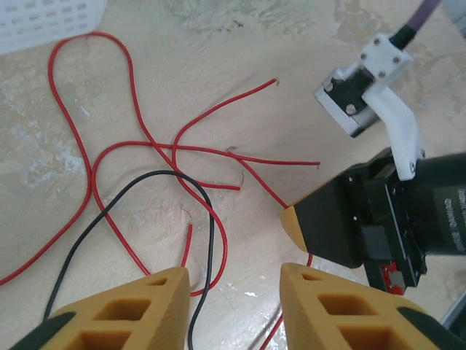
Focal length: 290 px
Q: Should the TCP slide left or right to align with the white basket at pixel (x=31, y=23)?
A: Left.
Q: In the wrist-mounted camera's picture, how far above or below the tool's aim does the white basket appear?
A: 7.9 cm up.
Q: Is the gripper going to be short of the white basket even after moving 9.6 cm in the direction it points? True or false?
A: True.
